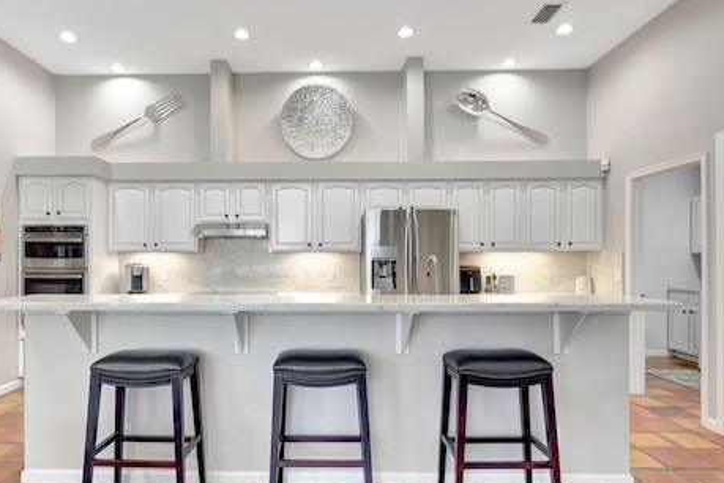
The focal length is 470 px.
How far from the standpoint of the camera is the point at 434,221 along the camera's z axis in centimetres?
456

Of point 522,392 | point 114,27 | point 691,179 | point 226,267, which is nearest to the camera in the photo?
point 522,392

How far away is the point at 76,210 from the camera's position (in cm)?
432

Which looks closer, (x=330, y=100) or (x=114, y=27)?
(x=114, y=27)

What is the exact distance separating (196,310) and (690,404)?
168 inches

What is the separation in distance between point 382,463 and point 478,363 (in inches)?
31.4

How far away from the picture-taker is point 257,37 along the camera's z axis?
433 centimetres

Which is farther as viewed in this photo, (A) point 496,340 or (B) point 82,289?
(B) point 82,289

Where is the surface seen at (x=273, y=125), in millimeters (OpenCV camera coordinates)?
(-989, -1259, 5163)

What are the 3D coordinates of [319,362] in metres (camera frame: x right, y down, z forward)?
(-0.21, 0.57, 2.14)

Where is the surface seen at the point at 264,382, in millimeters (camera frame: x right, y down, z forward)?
(-528, 759, 2415)

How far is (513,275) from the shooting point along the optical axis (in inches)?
204

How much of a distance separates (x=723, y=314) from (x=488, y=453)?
214 centimetres

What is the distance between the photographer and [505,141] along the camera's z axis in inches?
209

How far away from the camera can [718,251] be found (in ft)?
11.5

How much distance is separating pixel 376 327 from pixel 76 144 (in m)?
4.34

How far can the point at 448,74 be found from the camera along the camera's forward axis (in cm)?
530

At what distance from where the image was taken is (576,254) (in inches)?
206

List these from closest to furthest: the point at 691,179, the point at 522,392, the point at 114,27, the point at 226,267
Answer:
the point at 522,392 < the point at 114,27 < the point at 226,267 < the point at 691,179

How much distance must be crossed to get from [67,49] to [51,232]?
176 centimetres

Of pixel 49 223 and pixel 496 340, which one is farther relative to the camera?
pixel 49 223

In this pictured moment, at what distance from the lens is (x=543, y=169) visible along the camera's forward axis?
4.92 m

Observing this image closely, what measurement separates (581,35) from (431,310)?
3.64 metres
